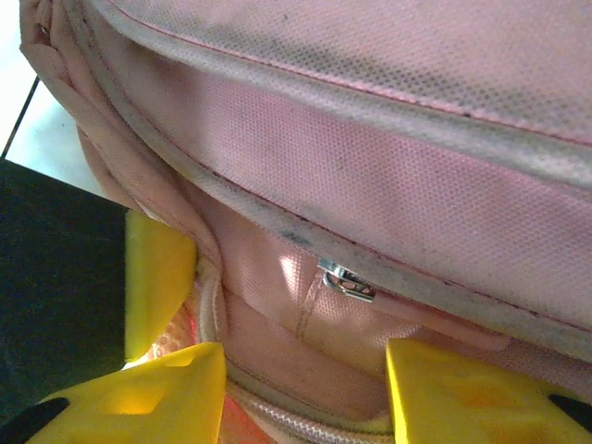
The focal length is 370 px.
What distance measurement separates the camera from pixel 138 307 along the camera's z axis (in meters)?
0.083

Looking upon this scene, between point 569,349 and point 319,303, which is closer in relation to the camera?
point 569,349

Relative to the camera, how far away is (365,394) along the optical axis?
9.2 cm

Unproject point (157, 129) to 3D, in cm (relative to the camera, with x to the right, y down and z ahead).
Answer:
(-4.0, -2.8, 10.5)

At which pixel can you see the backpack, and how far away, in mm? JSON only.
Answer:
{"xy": [369, 139], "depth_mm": 69}

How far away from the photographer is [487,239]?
0.203ft

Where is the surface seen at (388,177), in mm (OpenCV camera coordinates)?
(17, -9, 68)

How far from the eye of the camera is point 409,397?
0.068m

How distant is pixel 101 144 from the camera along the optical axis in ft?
0.371

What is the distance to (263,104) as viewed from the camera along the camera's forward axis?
0.264 ft

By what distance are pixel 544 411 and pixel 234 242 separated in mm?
80

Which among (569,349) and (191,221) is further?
(191,221)

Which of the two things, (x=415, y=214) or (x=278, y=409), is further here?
(x=278, y=409)

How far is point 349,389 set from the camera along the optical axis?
93mm

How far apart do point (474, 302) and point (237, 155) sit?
0.193 ft

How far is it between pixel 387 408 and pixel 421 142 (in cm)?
6.5

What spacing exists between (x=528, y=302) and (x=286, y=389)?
0.204ft

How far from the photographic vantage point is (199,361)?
0.079 meters
